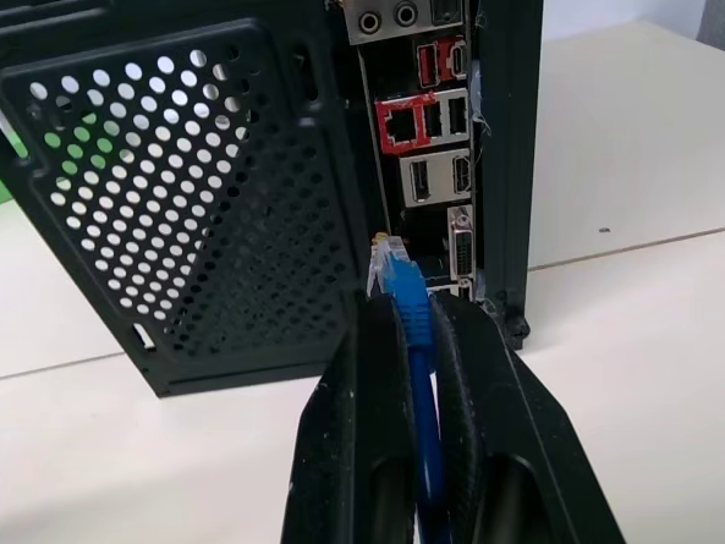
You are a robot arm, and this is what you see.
how far is it the red-framed port at (x=400, y=122) to the spot at (x=47, y=181)
[inches]
4.9 inches.
Next, the distance between the spot at (x=325, y=241) and the spot at (x=289, y=269). [inches]
0.8 inches.
I'm trying to figure out if the red-framed port at (x=400, y=122) or the spot at (x=325, y=241) is closer to the camera. Which?
The red-framed port at (x=400, y=122).
